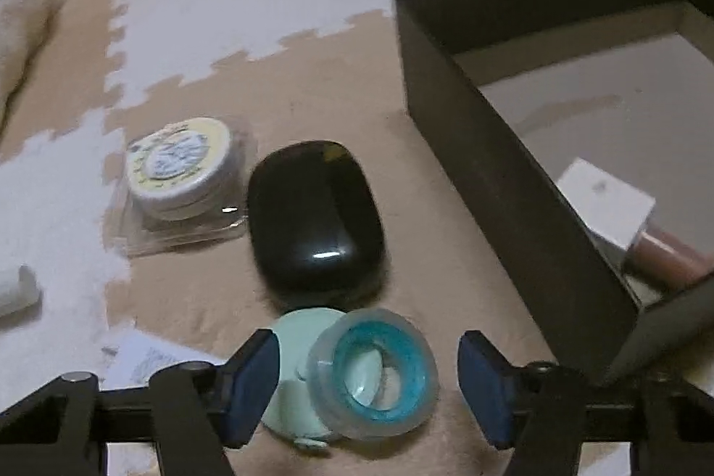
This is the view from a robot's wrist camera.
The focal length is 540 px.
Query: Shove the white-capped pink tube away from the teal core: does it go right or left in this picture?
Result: right
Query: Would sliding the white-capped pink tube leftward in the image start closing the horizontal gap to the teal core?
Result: yes
